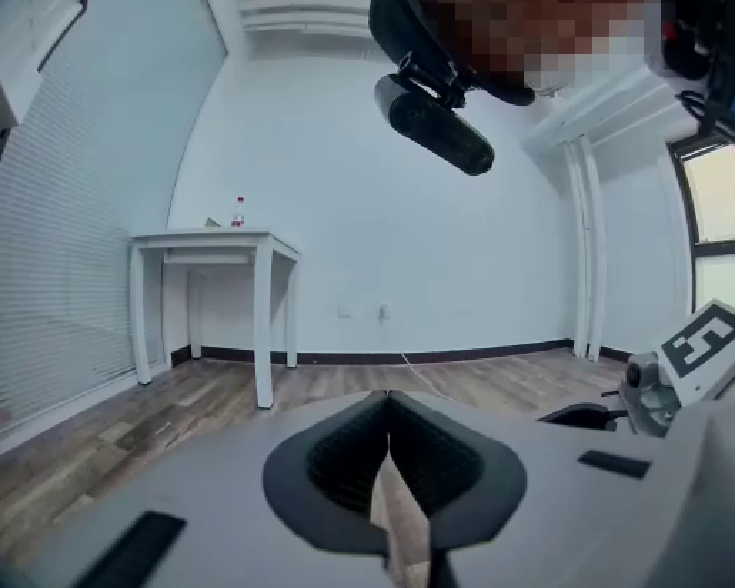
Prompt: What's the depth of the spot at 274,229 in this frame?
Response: 1.36 m

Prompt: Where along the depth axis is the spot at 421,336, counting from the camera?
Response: 1.51 m

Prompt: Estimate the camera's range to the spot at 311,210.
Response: 1.38 m

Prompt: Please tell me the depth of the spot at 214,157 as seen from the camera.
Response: 1.25 m

